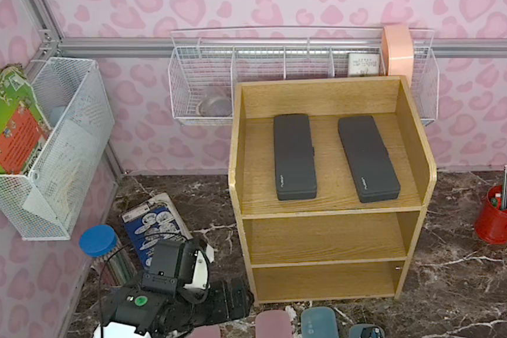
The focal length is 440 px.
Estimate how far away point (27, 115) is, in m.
0.789
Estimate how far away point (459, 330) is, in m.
0.933
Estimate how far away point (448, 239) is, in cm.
109.0
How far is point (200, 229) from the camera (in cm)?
111.8
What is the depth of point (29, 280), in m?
0.899
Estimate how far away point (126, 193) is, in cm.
119.5
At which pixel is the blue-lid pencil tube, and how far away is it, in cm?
(112, 265), 87.5 cm
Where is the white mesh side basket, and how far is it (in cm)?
(44, 202), 73.6 cm
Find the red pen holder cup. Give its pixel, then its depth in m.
(500, 216), 1.027 m
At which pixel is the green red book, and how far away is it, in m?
(4, 129), 0.733 m
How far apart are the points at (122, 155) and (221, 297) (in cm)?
70.8
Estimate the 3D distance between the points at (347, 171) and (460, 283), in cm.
43.1
